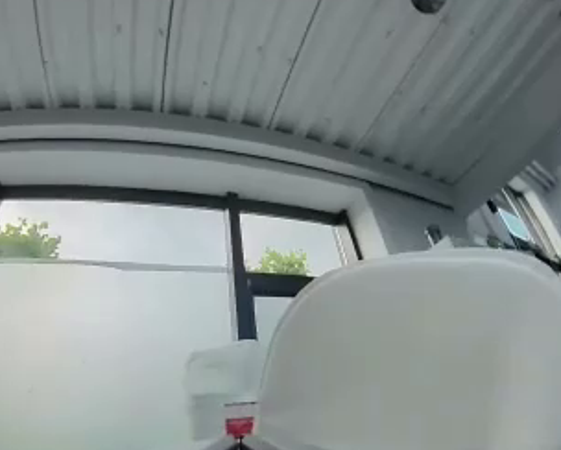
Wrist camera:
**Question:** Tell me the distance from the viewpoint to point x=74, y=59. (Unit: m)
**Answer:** 1.3 metres

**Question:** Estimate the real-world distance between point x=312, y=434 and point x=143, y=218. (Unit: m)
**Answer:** 1.8 metres

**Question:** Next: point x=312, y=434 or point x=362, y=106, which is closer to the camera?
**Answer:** point x=312, y=434

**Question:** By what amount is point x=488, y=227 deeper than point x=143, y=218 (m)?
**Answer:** 1.4 metres

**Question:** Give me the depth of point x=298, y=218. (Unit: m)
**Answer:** 2.2 metres

